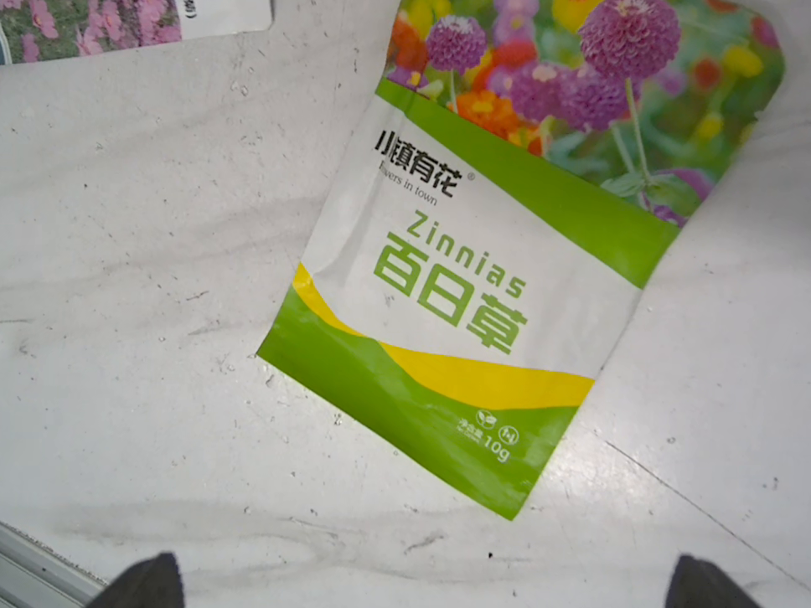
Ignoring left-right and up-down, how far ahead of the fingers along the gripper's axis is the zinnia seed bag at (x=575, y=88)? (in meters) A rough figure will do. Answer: 0.12
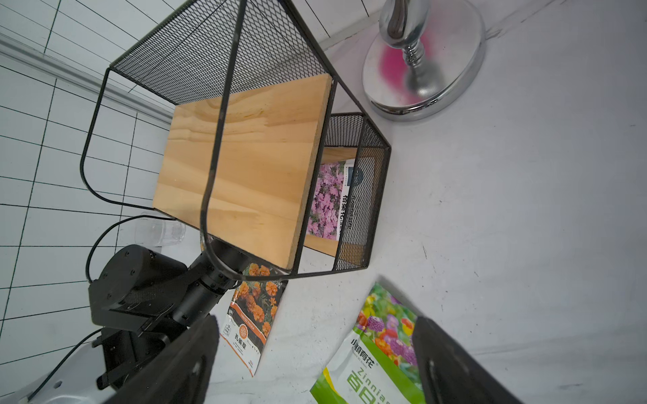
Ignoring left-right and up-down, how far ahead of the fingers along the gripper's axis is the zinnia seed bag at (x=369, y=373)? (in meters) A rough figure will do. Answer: 0.10
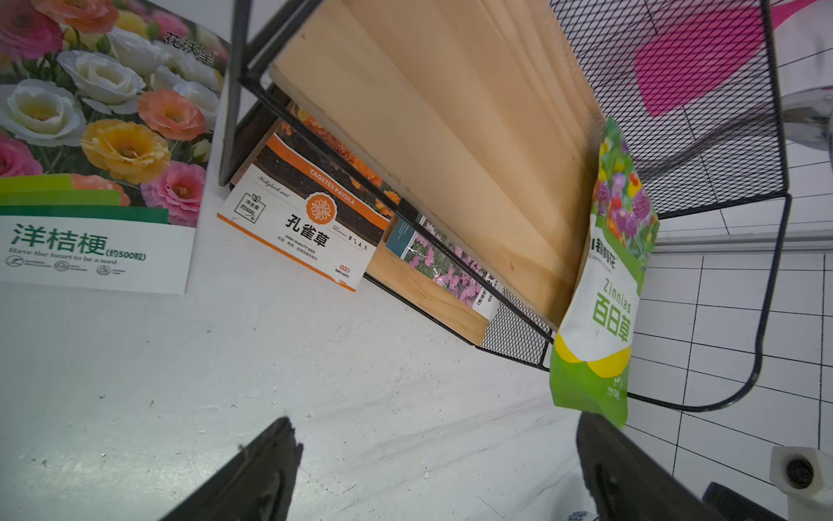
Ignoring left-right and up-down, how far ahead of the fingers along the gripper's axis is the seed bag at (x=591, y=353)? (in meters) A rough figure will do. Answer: 0.07
